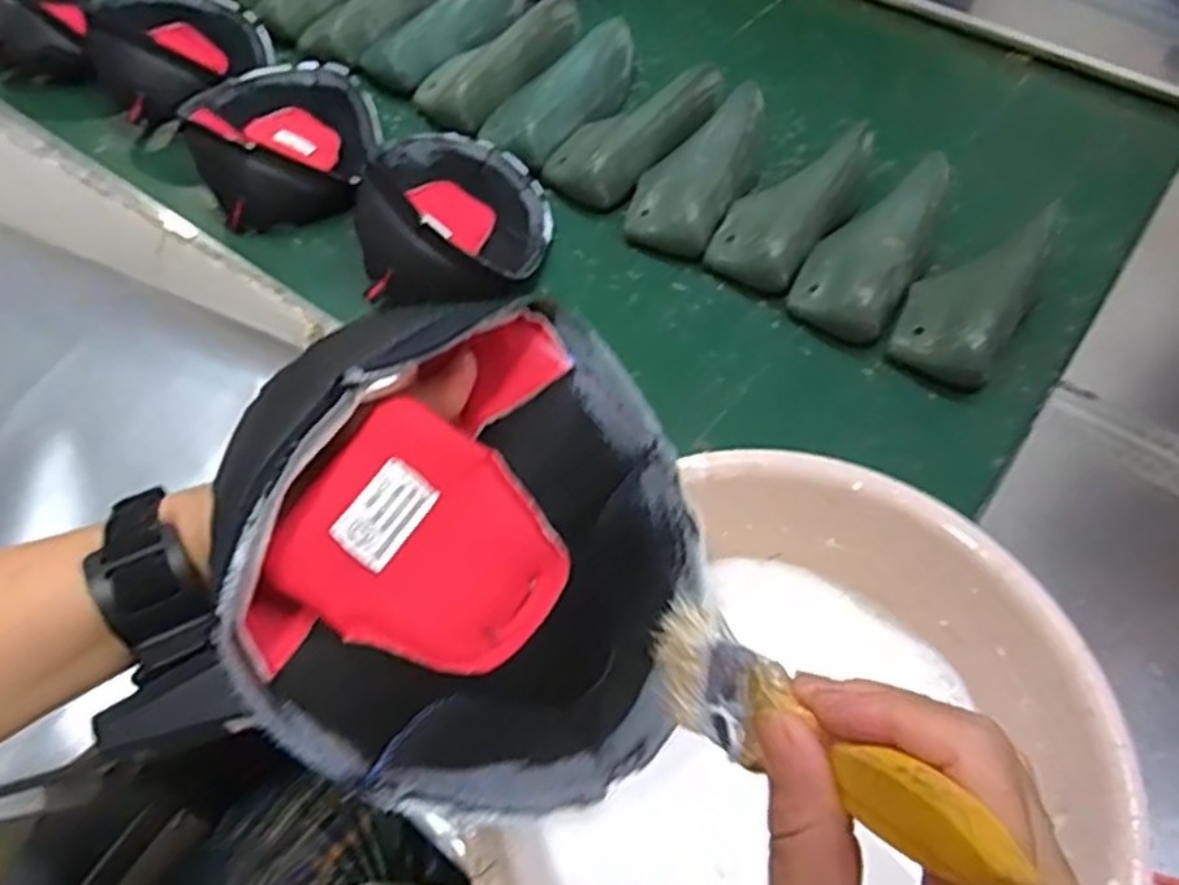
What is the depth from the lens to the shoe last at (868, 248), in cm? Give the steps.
Edges: (939, 151), (823, 332)
Physical span across the line of sight: about 19.4 cm
Span in the image = sqrt((939 - 823)^2 + (332 - 151)^2) = 215 px
Focal length: about 840 px
Distance from the camera = focal length * physical span / span in the image = 840 * 19.4 / 215 = 75.8 cm
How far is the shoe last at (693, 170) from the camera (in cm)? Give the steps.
Edges: (758, 84), (638, 245)
Physical span across the line of sight: about 19.8 cm
Span in the image = sqrt((758 - 638)^2 + (245 - 84)^2) = 201 px
Distance from the camera = focal length * physical span / span in the image = 840 * 19.8 / 201 = 82.7 cm
